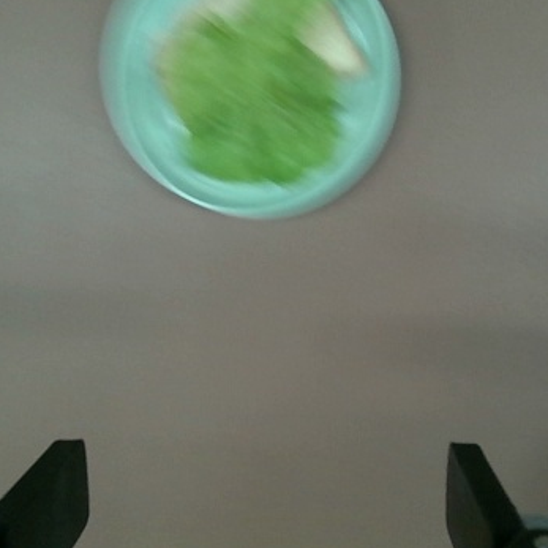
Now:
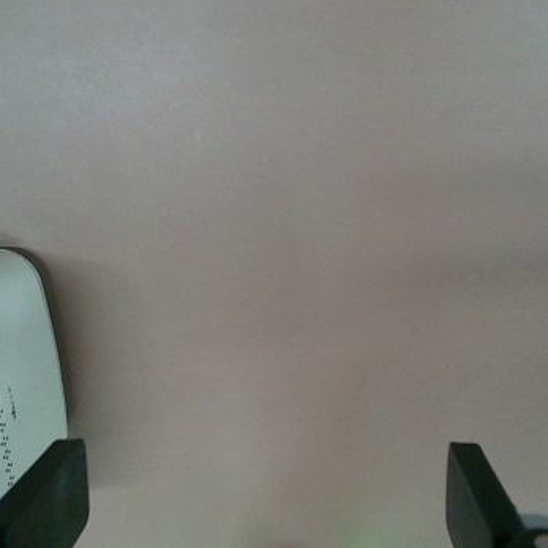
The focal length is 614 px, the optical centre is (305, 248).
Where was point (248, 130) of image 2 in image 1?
[73, 382]
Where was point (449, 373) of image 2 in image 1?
out of view
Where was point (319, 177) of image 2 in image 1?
[155, 458]
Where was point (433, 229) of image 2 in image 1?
out of view
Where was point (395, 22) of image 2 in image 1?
[280, 284]
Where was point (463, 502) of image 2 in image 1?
on the gripper
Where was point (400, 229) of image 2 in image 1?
[250, 542]
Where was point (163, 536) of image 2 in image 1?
out of view
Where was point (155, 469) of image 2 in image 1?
out of view
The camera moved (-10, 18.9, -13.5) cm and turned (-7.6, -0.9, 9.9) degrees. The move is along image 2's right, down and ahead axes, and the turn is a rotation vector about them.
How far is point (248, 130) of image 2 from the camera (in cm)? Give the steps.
Same point in image 1: (73, 382)
Lens distortion: small
Without the rotation = (73, 382) rotated by (7.6, 0.9, -9.9) degrees = (108, 334)
Parallax in y = 334 - 130 = 204 px
Pixels from centre = 334 - 248 = 86 px
Depth = (focal length * move down - pixels from centre * move ahead) / parallax = (614 * 18.9 - 86 * (-13.5)) / 204 = (11604.6 - (-1161)) / 204 = 12765.6 / 204 = 62.6 cm
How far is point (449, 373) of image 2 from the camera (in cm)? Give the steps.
Same point in image 1: out of view, so can't triangulate
Depth ~ 67.4 cm
